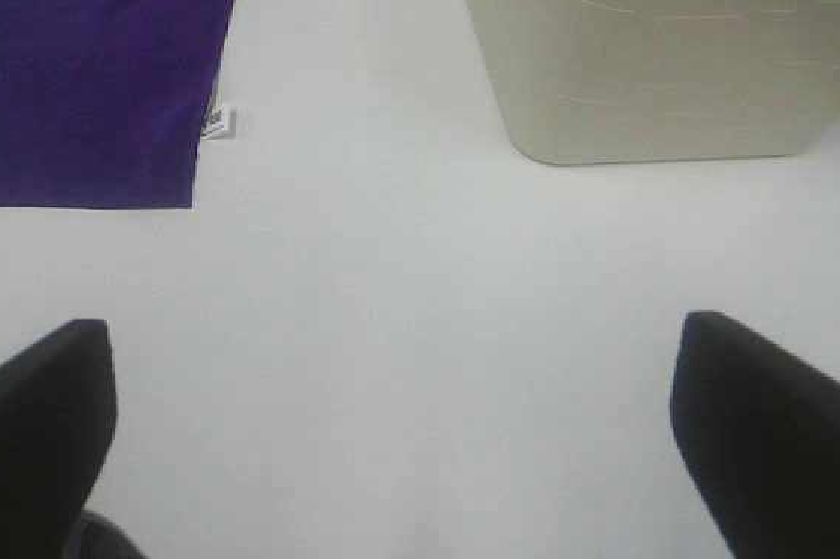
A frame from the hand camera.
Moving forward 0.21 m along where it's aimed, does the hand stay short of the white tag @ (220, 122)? Yes.
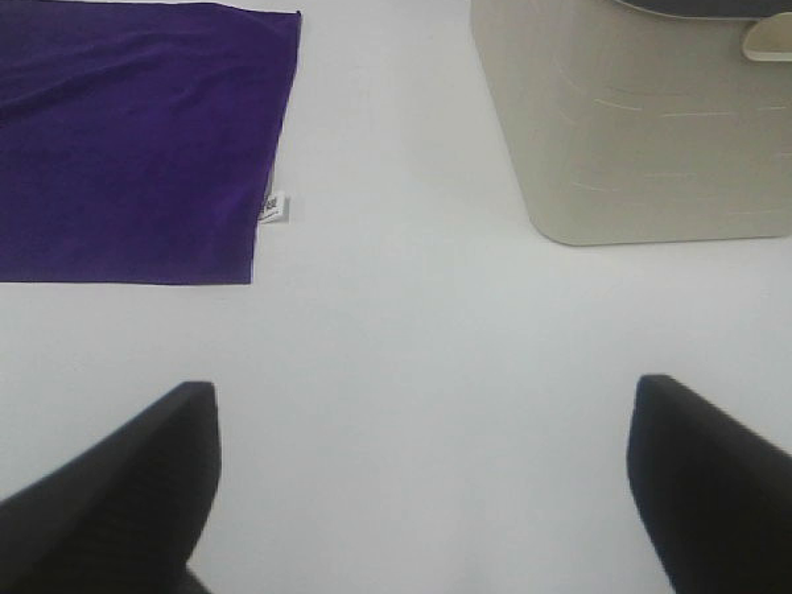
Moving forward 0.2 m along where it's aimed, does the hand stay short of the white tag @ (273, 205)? Yes.
